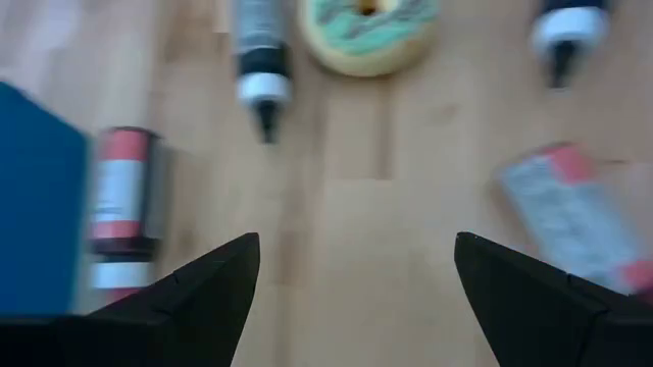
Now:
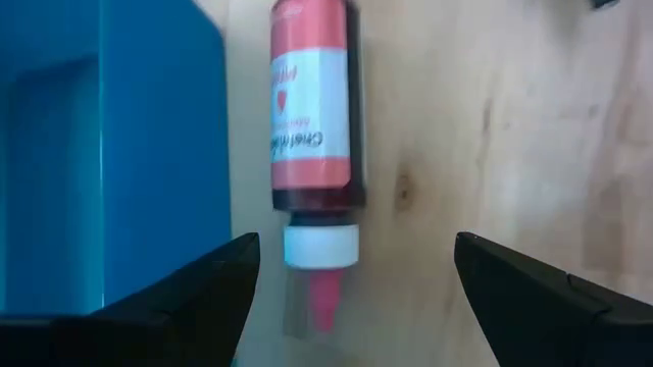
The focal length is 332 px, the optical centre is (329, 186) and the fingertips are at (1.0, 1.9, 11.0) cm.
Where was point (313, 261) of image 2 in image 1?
[119, 283]
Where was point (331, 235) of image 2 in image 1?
[132, 267]
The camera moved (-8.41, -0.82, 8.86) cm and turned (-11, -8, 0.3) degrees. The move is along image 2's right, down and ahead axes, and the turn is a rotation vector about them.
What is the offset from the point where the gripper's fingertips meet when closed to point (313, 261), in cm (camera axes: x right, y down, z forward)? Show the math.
Match in image 1: (119, 283)
Lens distortion: small
With the camera's turn undone = (119, 283) rotated by (11, 8, -0.3) degrees = (185, 213)
Disparity in x = 185 - 313 = -128 px
Pixels from centre = 185 - 329 = -144 px
Depth = (focal length × move right - pixels from centre × move ahead) / disparity = (332 × (-8.41) - (-144) × 8.86) / (-128) = (-2792.12 - (-1275.84)) / (-128) = -1516.28 / (-128) = 11.8 cm
Right of the camera = (x - centre x) × depth / focal length = (313 - 329) × 11.8 / 332 = -0.6 cm
Down from the camera = (y - centre y) × depth / focal length = (261 - 186) × 11.8 / 332 = 2.7 cm
From the fingertips = (right, down, depth) - fingertips = (-0.6, 2.7, 11.8) - (1.0, 1.9, 11.0) = (-1.6, 0.8, 0.8) cm
Between the fingers? maybe
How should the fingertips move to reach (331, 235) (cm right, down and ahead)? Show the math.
Match in image 1: (132, 267)
Lens distortion: small
With the camera's turn undone = (132, 267) rotated by (11, 8, -0.3) degrees = (195, 199)
Disparity in x = 195 - 331 = -136 px
Pixels from centre = 195 - 329 = -134 px
Depth = (focal length × move right - pixels from centre × move ahead) / disparity = (332 × (-8.41) - (-134) × 8.86) / (-136) = (-2792.12 - (-1187.24)) / (-136) = -1604.88 / (-136) = 11.8 cm
Right of the camera = (x - centre x) × depth / focal length = (331 - 329) × 11.8 / 332 = 0.1 cm
Down from the camera = (y - centre y) × depth / focal length = (235 - 186) × 11.8 / 332 = 1.7 cm
From the fingertips = (right, down, depth) - fingertips = (0.1, 1.7, 11.8) - (1.0, 1.9, 11.0) = (-0.9, -0.2, 0.8) cm
Between the fingers? maybe
